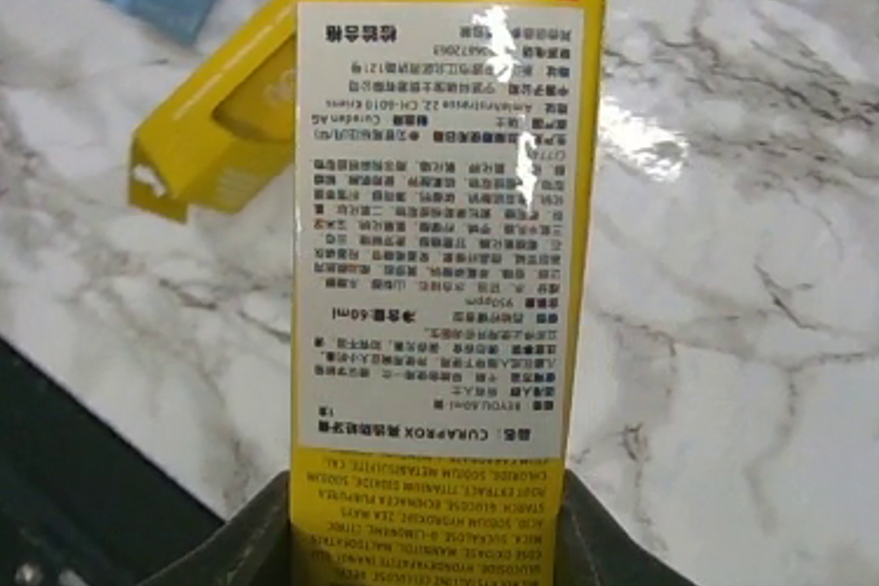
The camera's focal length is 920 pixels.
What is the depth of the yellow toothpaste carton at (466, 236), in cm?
11.0
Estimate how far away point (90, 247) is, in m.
0.402
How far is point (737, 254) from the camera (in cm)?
31.4
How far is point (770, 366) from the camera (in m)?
0.311
